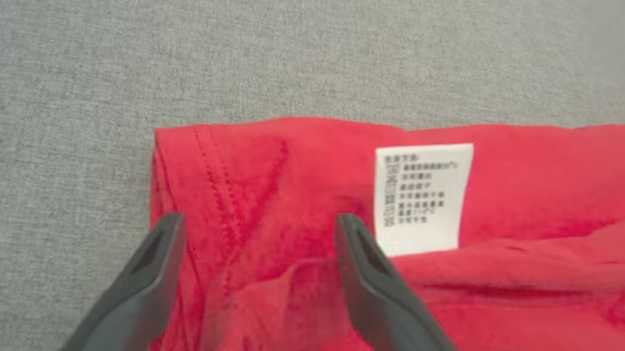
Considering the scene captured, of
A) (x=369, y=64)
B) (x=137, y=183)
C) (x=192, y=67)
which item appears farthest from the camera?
(x=369, y=64)

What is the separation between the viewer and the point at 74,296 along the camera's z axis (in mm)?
103

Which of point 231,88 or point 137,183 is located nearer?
point 137,183

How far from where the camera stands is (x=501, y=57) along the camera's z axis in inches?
8.96

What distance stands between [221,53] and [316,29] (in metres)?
0.051

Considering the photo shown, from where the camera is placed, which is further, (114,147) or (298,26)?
(298,26)

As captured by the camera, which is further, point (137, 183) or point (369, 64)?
point (369, 64)

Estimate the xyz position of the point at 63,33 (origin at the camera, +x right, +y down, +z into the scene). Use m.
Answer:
(-0.098, -0.057, 0.140)

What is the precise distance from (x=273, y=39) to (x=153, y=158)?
84 mm

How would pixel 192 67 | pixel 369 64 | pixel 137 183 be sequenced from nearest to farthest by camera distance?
pixel 137 183 → pixel 192 67 → pixel 369 64

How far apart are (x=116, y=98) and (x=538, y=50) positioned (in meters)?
0.233

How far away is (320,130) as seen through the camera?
5.48 inches

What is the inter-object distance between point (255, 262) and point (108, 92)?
0.279ft

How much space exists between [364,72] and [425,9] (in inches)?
2.77

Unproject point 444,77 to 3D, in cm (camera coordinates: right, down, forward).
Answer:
(6.4, -4.8, 20.3)

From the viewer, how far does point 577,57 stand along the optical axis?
0.257 metres

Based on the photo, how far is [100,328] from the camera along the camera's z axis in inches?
2.48

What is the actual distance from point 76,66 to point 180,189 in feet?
0.218

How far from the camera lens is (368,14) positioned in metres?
0.207

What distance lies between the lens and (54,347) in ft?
0.315

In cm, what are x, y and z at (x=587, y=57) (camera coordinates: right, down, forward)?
(16.7, -7.2, 26.2)

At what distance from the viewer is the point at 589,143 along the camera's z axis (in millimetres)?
199

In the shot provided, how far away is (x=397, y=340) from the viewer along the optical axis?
73mm
